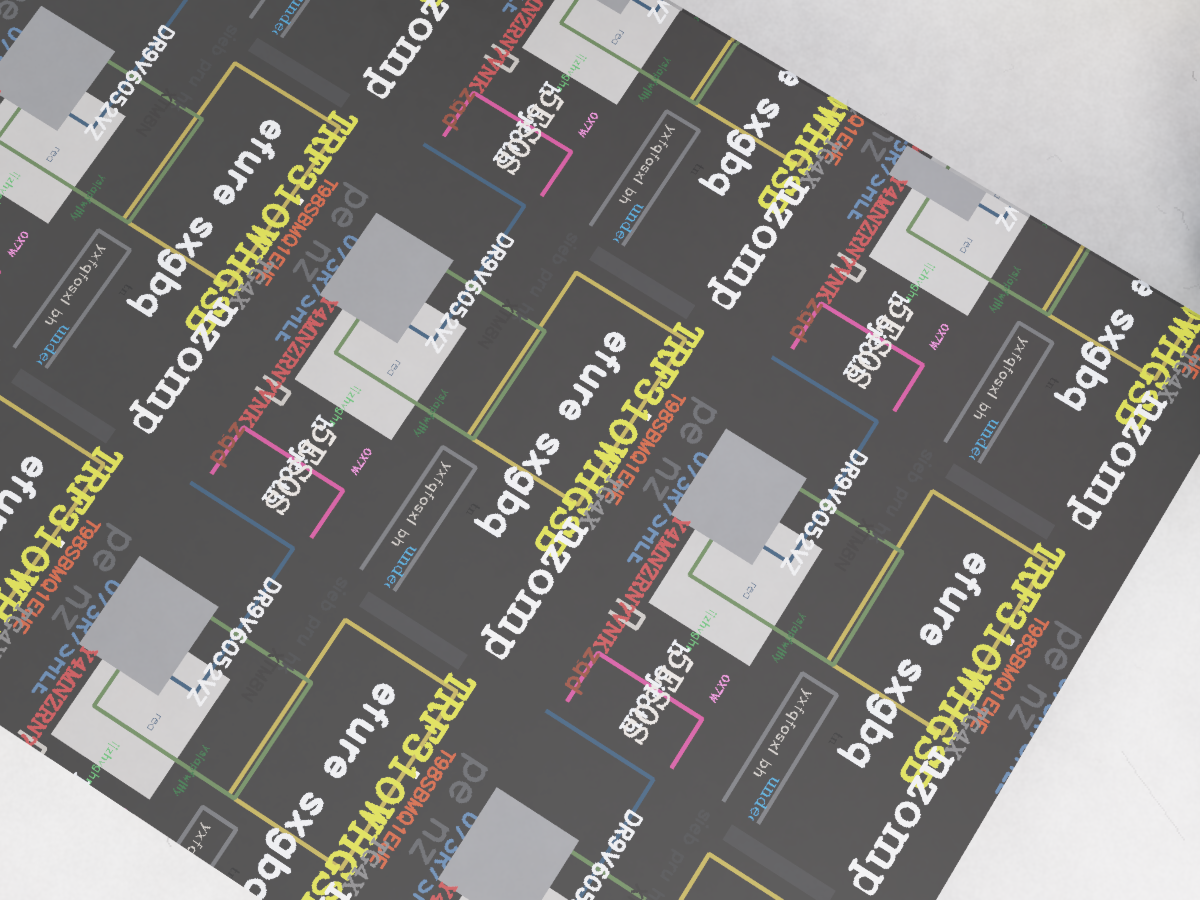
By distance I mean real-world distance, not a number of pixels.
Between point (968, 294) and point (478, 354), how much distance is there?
0.079 meters

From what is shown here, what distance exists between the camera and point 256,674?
0.327 meters

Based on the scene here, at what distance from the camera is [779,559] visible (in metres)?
0.331

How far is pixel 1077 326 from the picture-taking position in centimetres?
33.9

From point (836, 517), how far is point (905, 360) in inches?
1.10

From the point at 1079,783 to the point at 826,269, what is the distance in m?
0.095

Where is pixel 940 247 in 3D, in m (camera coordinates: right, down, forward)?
(0.055, -0.033, 0.341)

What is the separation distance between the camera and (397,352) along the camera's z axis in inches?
13.30

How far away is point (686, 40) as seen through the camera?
13.73 inches

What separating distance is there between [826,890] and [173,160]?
15.5 cm

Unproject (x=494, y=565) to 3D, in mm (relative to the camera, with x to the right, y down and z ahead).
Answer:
(-16, 18, 331)

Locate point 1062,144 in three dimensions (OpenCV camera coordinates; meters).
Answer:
(0.082, -0.054, 0.374)

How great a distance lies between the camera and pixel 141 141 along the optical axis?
0.345 m

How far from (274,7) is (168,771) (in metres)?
0.125

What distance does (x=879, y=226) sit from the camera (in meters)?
0.342

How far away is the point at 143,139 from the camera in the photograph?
345 millimetres

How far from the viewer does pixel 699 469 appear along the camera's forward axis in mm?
334

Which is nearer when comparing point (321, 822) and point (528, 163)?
point (321, 822)

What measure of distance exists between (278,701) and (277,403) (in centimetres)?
4.7
